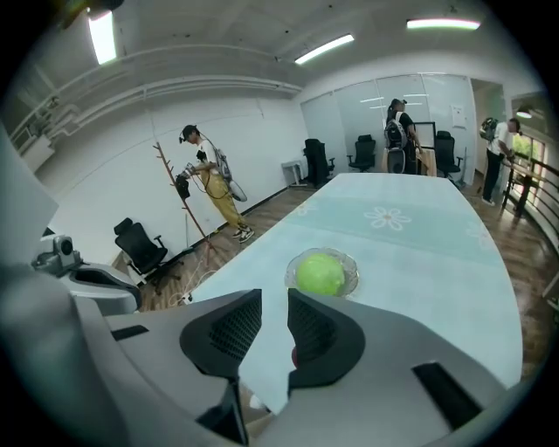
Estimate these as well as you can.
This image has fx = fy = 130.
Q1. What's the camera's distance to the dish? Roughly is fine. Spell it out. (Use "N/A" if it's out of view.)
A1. Thirty centimetres.

